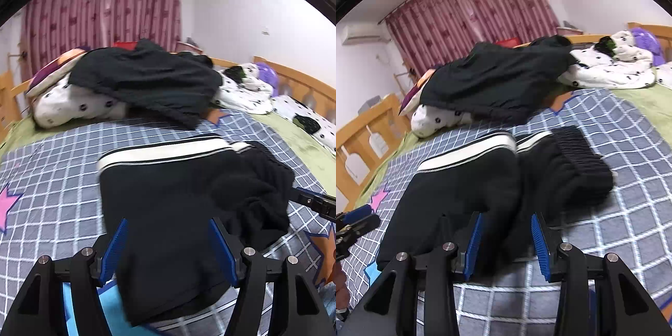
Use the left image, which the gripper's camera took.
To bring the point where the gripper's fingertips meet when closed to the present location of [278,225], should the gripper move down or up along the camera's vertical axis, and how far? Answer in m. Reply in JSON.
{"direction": "down", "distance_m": 0.034}

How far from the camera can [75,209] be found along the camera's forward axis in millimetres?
252

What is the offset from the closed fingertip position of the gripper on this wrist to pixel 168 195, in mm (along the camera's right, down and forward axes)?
(1, -4, 100)

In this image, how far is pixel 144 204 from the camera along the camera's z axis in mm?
217

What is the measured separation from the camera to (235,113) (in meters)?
0.596

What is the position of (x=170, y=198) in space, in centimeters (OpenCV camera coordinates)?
(0.3, 4.4, 22.5)

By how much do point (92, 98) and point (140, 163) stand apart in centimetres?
38.0

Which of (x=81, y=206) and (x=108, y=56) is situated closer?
(x=81, y=206)

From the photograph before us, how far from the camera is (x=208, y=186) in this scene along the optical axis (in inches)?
9.55

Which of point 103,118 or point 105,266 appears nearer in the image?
point 105,266

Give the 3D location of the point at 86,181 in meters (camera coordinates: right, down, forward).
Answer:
(-0.173, 0.026, 0.306)

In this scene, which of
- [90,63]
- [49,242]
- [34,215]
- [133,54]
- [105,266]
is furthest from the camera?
[133,54]

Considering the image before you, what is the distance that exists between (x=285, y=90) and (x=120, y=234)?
1592mm

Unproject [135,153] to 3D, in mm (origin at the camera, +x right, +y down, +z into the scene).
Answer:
(-58, -27, 280)

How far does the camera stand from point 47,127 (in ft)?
1.699

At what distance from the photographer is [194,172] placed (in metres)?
0.251

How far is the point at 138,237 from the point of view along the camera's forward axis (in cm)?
18.1

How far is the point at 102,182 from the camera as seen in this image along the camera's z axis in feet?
0.803

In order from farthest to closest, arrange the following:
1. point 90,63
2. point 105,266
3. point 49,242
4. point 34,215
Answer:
point 90,63 → point 34,215 → point 49,242 → point 105,266

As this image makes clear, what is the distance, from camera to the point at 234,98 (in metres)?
0.696

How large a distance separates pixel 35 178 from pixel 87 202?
0.658ft

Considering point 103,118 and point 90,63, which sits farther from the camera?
point 103,118

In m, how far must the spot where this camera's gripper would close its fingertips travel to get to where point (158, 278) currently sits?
0.076

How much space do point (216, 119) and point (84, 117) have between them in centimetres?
49.5

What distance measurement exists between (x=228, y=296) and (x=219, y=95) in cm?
76.1

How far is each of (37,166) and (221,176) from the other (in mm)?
472

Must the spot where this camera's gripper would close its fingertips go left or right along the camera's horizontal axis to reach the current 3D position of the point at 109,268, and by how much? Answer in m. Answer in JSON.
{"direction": "left", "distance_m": 0.031}
